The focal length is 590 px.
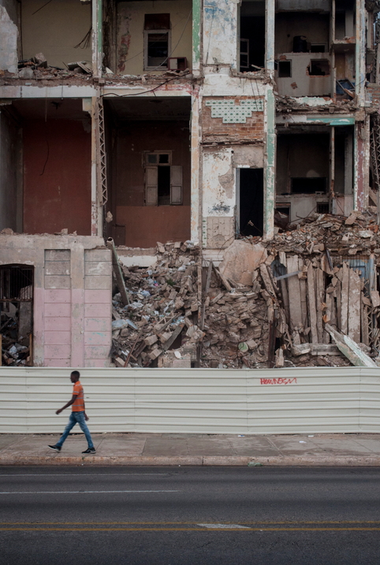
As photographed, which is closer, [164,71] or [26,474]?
[26,474]

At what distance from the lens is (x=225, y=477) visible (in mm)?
9391

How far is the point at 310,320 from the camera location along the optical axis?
18.7 metres

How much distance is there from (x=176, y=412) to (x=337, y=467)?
140 inches

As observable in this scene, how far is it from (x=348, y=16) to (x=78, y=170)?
41.1 feet

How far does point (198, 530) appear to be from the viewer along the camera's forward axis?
655 cm

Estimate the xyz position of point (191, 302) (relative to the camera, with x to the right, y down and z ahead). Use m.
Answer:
(0.06, 0.63, 18.19)

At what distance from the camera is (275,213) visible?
23.3 meters

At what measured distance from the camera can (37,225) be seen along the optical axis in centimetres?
2378

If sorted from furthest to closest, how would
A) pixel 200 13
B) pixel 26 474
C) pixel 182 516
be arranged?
pixel 200 13 → pixel 26 474 → pixel 182 516

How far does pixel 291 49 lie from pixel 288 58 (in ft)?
2.38

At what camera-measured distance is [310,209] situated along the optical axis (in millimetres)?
24969

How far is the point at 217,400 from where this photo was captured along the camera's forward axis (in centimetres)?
1244

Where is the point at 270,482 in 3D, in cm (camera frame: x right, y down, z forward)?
(122, 305, 904)

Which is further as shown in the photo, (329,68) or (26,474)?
(329,68)

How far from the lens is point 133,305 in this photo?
18.4 meters

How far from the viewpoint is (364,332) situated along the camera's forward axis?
18766mm

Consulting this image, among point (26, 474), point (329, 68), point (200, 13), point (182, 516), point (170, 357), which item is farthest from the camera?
point (329, 68)

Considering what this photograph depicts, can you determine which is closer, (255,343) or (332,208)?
(255,343)

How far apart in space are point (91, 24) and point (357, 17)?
1014 centimetres

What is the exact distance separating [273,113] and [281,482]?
49.7 feet

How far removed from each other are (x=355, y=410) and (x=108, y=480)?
5.88m

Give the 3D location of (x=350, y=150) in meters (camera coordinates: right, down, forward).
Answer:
(6.52, -5.35, 24.14)
